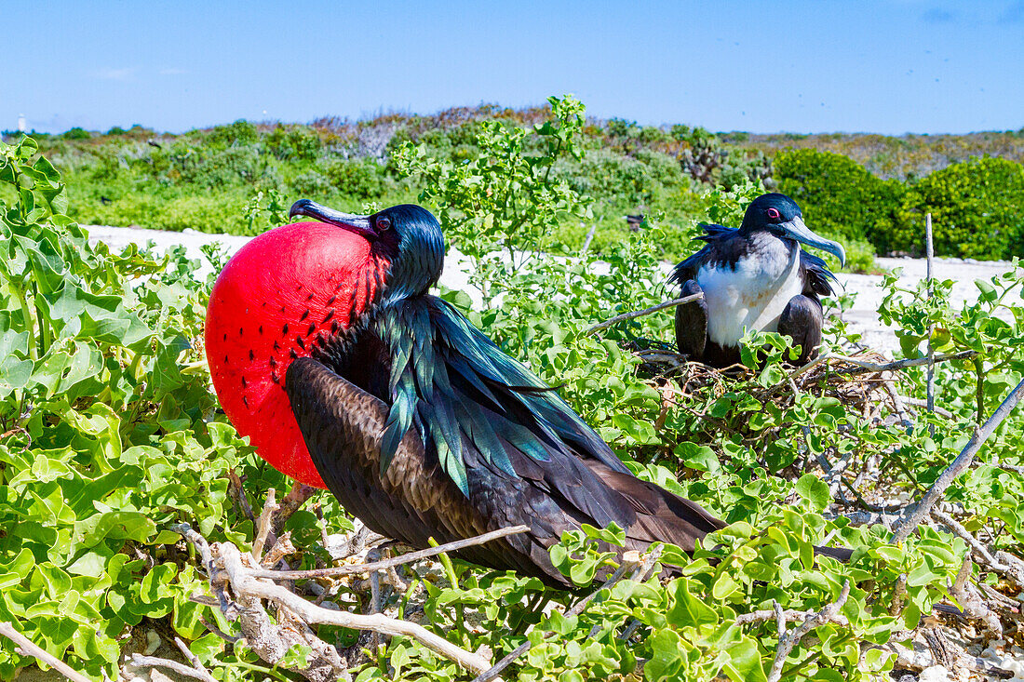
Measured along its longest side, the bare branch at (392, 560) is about 9.7 inches.
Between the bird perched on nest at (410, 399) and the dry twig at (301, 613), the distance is 10.6 inches.
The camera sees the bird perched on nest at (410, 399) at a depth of 49.3 inches.
